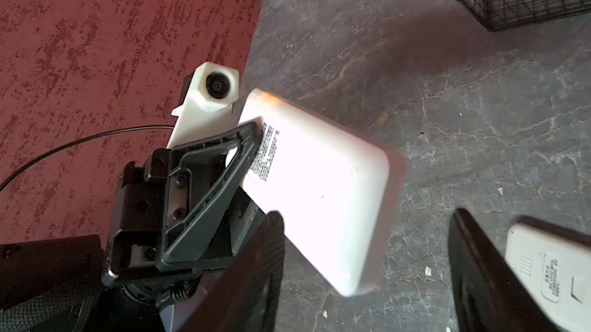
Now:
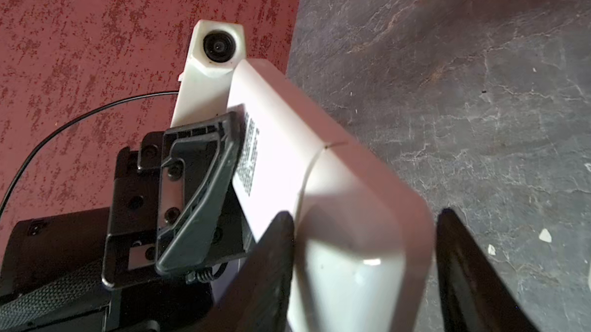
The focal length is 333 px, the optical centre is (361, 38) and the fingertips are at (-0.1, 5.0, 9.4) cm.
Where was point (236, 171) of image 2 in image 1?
[251, 167]
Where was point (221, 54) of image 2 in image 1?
[218, 92]
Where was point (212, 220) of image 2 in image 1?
[220, 213]
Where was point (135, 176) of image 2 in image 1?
[142, 185]
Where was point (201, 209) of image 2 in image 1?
[216, 201]
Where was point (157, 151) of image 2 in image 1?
[164, 164]
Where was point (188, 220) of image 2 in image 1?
[200, 213]
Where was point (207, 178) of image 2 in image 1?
[225, 174]
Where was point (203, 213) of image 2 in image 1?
[216, 205]
